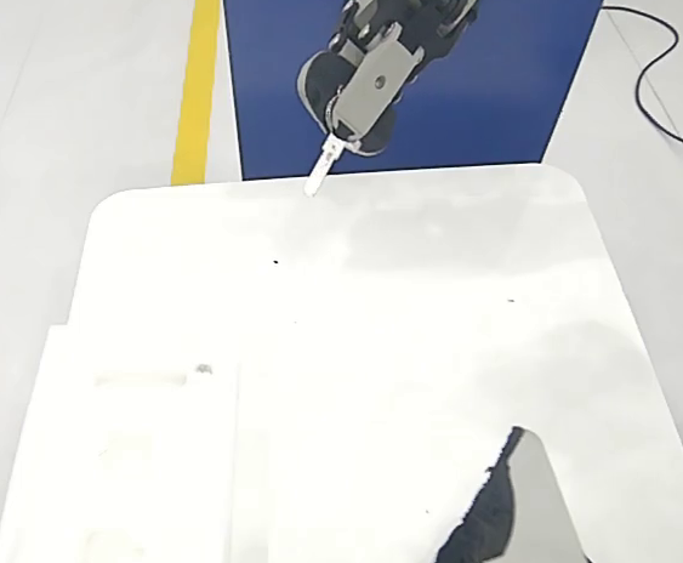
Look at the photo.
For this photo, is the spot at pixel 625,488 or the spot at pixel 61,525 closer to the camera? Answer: the spot at pixel 61,525
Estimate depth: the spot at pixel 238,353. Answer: ~0.604 m
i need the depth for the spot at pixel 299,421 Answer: ~0.556 m
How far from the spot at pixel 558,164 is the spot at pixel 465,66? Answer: ~1.105 m
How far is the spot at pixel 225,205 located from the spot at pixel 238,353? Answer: ~0.227 m
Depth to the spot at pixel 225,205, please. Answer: ~0.751 m
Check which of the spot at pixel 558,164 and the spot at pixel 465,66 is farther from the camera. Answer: the spot at pixel 558,164
